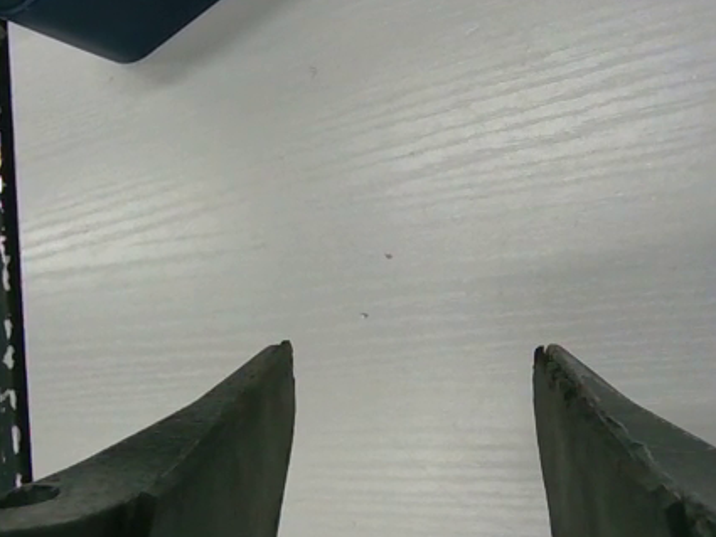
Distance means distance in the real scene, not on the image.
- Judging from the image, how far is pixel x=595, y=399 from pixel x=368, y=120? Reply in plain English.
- 15.3cm or so.
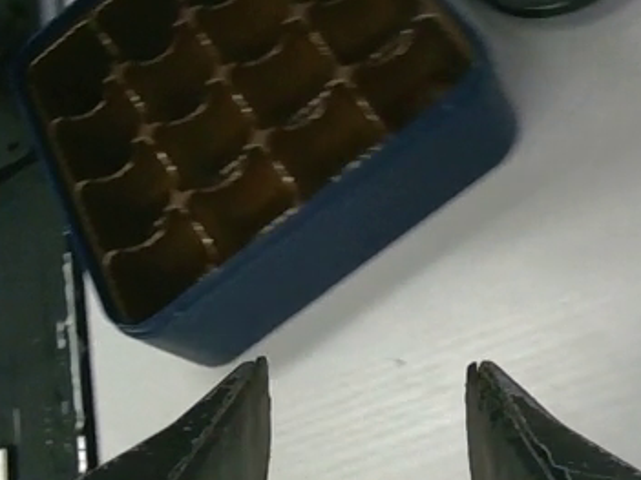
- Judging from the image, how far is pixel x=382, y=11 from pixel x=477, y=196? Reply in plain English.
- 9.1cm or so.
